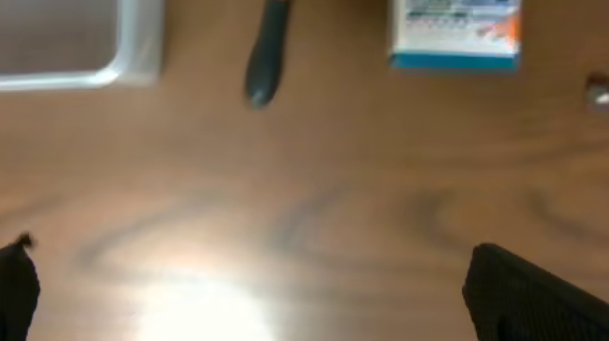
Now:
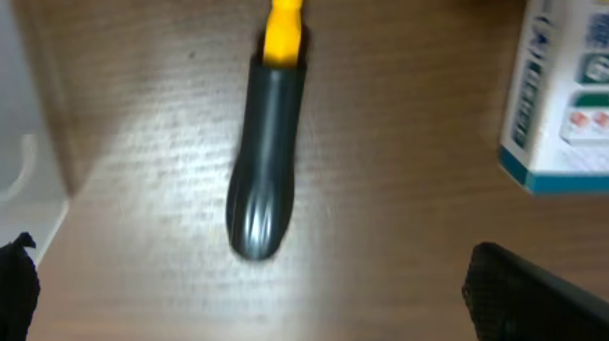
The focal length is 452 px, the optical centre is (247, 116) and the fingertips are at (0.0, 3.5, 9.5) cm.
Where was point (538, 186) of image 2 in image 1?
[401, 60]
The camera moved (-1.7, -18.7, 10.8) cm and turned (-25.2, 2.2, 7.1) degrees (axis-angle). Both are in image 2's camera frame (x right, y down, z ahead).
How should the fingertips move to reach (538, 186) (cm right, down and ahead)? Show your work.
Same point in image 1: (401, 60)
Lens distortion: small
With the camera's turn undone = (401, 60) rotated by (25.2, -2.2, -7.1) degrees = (385, -189)
Disparity in y = -189 - 186 = -375 px
Pixels from centre = -189 - 116 = -305 px
Depth = (focal length * move down - pixels from centre * move ahead) / disparity = (452 * (-18.7) - (-305) * 10.8) / (-375) = (-8452.4 - (-3294)) / (-375) = -5158.4 / (-375) = 13.8 cm
Right of the camera = (x - centre x) * depth / focal length = (538 - 247) * 13.8 / 452 = 8.9 cm
Down from the camera = (y - centre y) * depth / focal length = (186 - 116) * 13.8 / 452 = 2.1 cm
From the fingertips = (right, down, depth) - fingertips = (8.9, 2.1, 13.8) - (0.0, 3.5, 9.5) = (8.9, -1.4, 4.3) cm
Would the fingertips close on that exact spot? no
